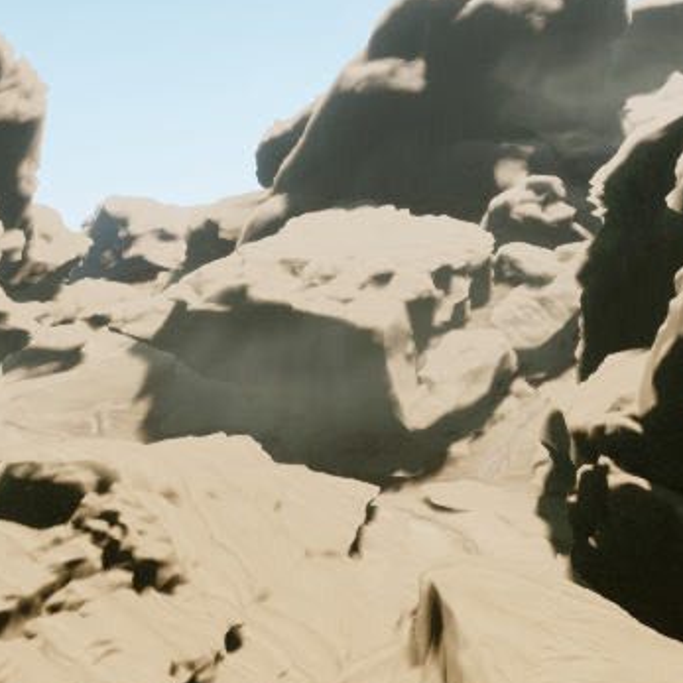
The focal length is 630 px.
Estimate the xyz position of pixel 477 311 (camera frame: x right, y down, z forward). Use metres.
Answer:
(11.53, -2.83, 53.66)

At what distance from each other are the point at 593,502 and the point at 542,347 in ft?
106

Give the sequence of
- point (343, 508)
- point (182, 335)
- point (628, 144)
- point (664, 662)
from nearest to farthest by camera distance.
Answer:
point (664, 662) < point (628, 144) < point (343, 508) < point (182, 335)

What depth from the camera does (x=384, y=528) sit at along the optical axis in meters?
35.1

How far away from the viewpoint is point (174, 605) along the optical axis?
839 inches

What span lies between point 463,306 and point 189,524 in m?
34.8

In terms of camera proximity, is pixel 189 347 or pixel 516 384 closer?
pixel 516 384

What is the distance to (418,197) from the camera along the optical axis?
75933mm

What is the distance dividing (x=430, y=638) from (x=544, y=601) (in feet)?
7.29

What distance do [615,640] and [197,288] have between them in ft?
165

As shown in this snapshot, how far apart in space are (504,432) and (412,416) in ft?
21.3

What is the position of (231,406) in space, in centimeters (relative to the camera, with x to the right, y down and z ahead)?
(-1132, 622, 6564)

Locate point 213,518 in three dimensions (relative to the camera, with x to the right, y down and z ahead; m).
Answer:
(-4.92, 6.60, 25.06)

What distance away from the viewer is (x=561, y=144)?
77563 mm

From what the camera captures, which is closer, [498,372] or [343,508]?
[343,508]

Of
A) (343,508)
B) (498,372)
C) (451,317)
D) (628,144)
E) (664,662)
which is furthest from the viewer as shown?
(451,317)

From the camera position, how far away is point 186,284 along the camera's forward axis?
58375 millimetres

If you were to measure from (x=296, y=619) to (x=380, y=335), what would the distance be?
2605cm

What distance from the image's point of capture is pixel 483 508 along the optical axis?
126 ft

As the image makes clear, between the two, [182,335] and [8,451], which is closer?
[8,451]

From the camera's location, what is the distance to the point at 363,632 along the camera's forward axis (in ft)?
88.2

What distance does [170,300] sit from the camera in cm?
5719

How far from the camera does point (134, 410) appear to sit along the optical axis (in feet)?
253
